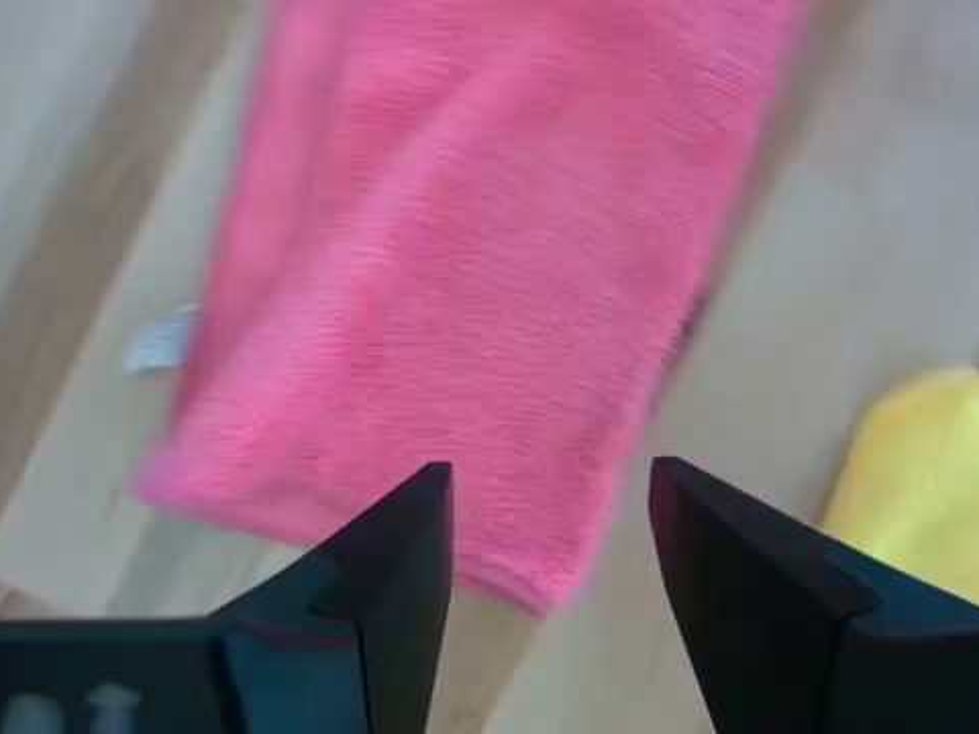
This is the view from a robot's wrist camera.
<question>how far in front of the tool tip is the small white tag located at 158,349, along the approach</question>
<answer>10.5 cm</answer>
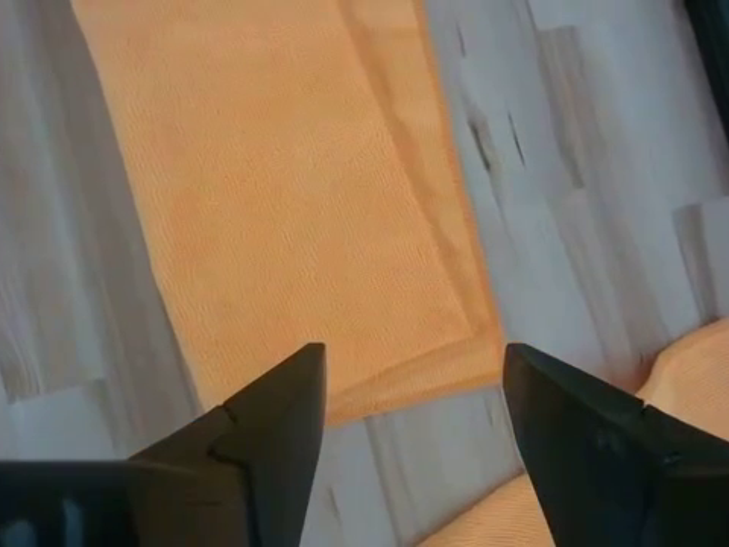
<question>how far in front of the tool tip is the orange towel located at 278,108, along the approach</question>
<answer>16.6 cm</answer>
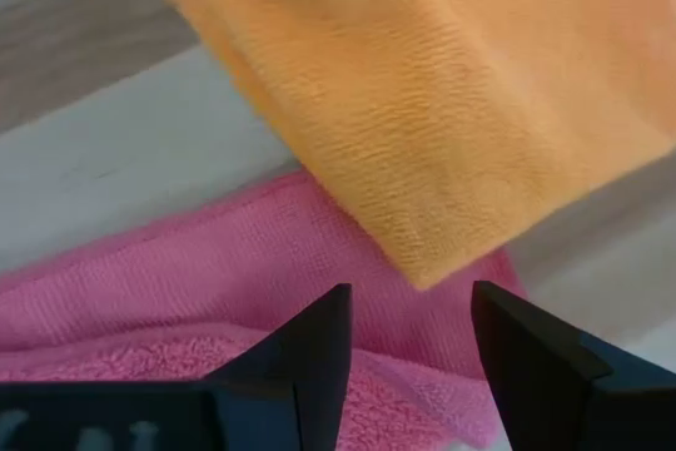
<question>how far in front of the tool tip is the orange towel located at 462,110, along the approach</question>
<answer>3.2 cm</answer>
